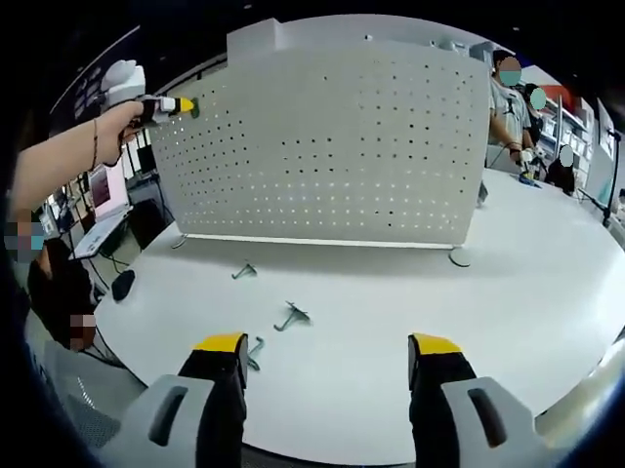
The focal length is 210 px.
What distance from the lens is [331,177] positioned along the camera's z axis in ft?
1.102

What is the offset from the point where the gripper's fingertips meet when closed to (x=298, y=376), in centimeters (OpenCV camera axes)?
(-4.3, 10.9, 7.7)

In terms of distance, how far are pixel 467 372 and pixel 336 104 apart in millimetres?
333

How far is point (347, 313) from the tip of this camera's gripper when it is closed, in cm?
16.2

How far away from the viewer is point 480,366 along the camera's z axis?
171 millimetres

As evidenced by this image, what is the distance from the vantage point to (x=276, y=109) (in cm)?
27.9

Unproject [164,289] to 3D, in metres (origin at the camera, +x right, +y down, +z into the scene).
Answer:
(-0.339, 0.106, 0.330)

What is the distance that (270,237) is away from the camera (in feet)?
1.429

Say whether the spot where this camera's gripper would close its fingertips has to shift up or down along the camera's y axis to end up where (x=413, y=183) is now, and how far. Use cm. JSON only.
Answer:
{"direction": "up", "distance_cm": 14.8}

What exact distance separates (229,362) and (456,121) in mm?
382

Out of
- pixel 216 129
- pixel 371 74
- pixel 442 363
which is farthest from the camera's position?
pixel 216 129

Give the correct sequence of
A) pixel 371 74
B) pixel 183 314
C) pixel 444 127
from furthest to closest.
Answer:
pixel 183 314, pixel 444 127, pixel 371 74

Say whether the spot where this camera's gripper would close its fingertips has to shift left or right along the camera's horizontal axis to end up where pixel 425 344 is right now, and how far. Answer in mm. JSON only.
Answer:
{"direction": "right", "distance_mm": 37}

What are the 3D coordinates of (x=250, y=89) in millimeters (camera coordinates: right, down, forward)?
(-124, -250, 260)

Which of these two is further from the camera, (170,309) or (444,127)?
(170,309)

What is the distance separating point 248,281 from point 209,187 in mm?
224

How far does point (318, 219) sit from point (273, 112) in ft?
0.698

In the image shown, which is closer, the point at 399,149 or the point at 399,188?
the point at 399,149

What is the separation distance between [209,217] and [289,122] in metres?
0.298

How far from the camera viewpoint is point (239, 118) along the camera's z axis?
293 millimetres

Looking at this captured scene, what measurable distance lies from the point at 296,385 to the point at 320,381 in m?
0.029

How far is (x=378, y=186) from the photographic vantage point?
1.084 feet

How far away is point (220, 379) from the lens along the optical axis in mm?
61

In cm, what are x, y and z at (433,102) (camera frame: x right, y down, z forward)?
(16.3, -20.6, 22.9)

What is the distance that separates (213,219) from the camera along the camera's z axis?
1.441 feet

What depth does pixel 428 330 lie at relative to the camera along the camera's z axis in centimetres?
23.8

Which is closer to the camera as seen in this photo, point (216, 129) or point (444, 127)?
point (444, 127)
